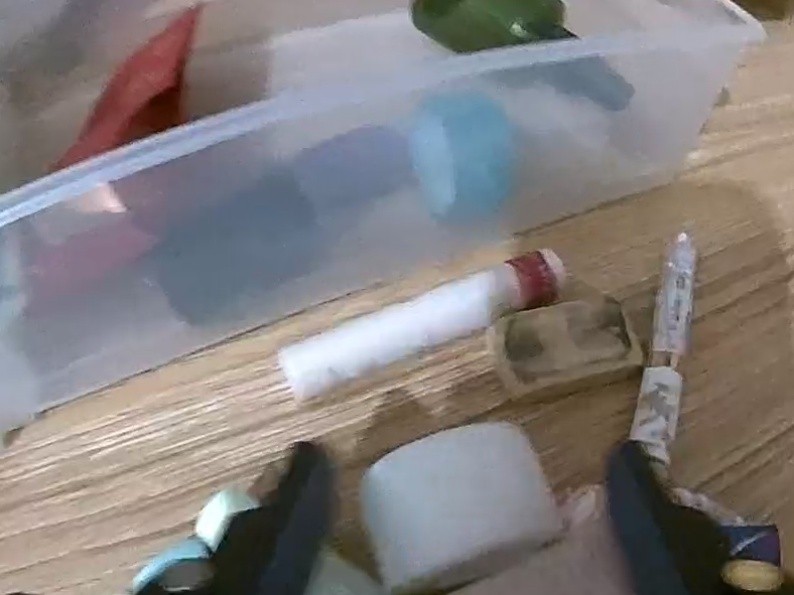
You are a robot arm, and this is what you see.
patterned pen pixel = <664, 354>
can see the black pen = False.
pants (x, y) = No pants in view.
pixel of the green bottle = <483, 7>
